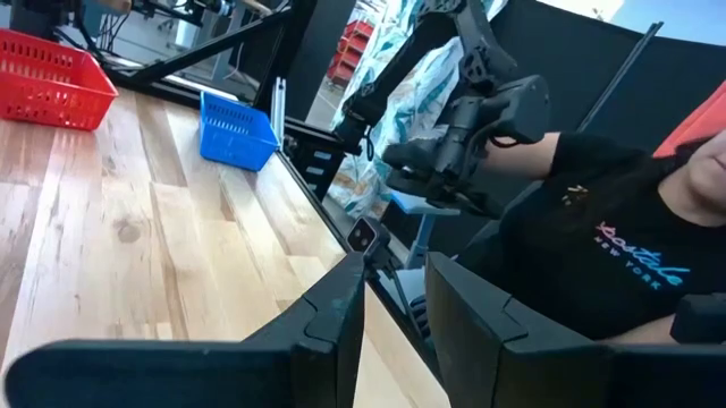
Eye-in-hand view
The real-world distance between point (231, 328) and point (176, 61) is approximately 53.1 cm.
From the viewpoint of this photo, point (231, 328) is 30.1 cm away.
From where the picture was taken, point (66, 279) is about 26.7 cm away.
